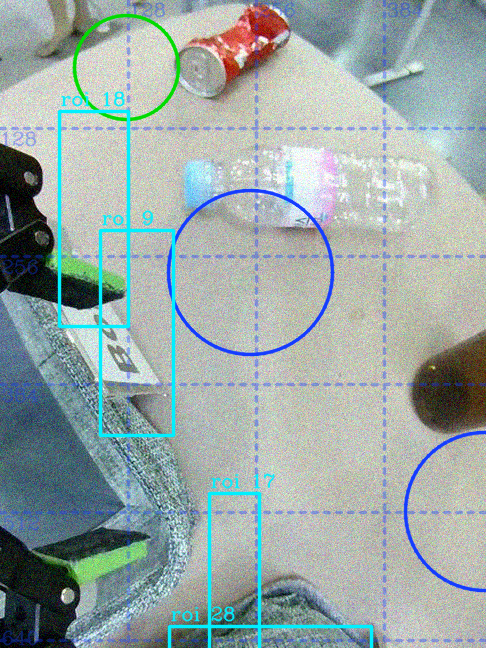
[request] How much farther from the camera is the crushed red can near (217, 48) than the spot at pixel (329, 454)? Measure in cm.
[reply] The crushed red can near (217, 48) is 5.2 cm farther back.
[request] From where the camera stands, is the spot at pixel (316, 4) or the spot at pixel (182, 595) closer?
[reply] Going with the spot at pixel (182, 595).
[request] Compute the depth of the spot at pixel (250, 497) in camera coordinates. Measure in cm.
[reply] It's 22.9 cm away.
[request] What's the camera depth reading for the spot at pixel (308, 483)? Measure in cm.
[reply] Maybe 23.4 cm.
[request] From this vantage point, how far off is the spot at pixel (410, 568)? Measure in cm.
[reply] Looks like 22.1 cm.
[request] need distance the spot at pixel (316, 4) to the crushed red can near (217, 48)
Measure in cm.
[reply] Best guess: 230.6 cm.
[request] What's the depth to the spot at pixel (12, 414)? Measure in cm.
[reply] Close to 22.3 cm.
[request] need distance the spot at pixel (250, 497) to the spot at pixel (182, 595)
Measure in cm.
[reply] 7.4 cm
